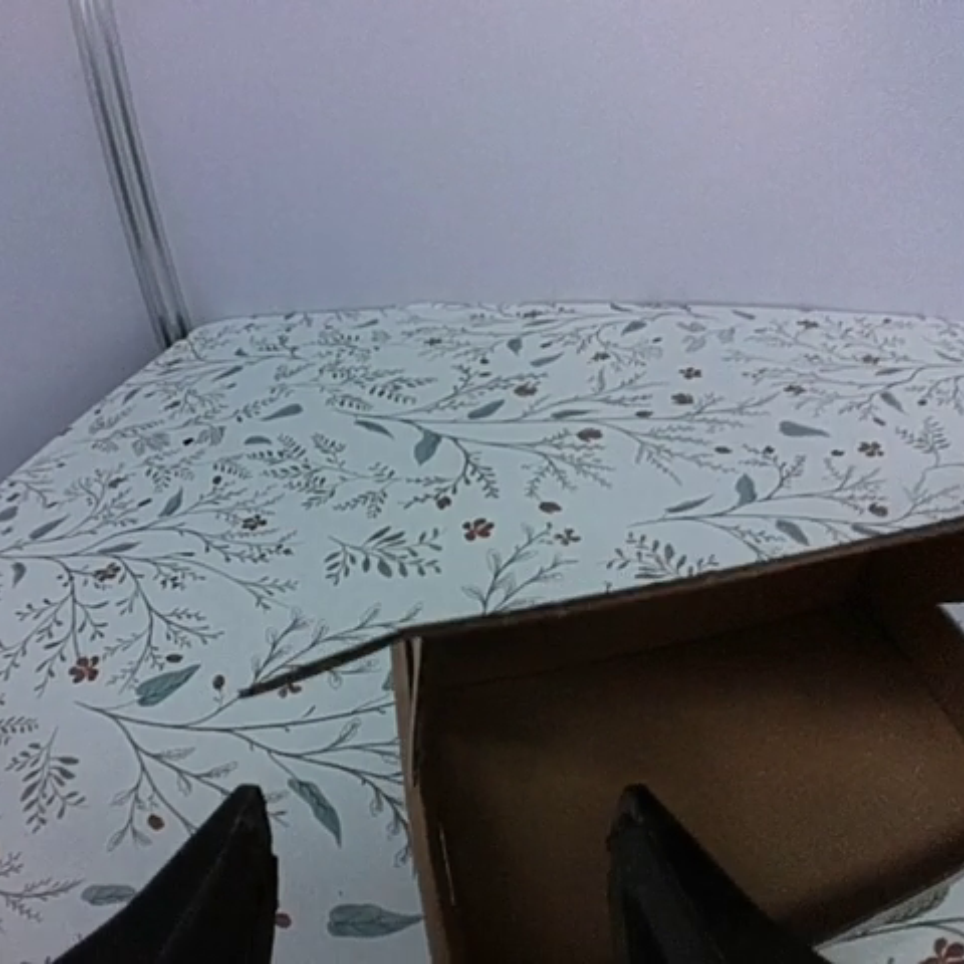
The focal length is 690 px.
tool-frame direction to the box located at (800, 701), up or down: Down
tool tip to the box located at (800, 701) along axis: 10 cm
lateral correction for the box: Right: 13 cm
